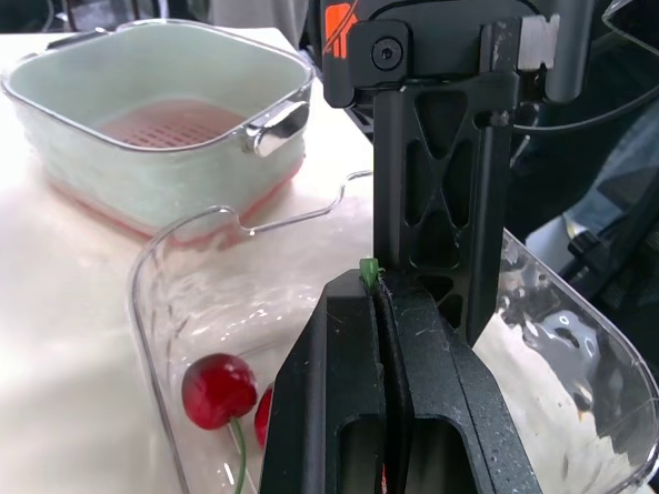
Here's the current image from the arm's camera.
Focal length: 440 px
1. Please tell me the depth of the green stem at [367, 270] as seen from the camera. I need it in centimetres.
9.1
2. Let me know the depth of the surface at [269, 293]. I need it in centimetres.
24.0
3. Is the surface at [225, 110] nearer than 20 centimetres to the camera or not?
Nope
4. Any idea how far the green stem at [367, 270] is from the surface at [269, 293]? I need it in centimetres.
15.6
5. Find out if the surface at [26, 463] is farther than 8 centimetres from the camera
Yep
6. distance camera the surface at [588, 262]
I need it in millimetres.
578
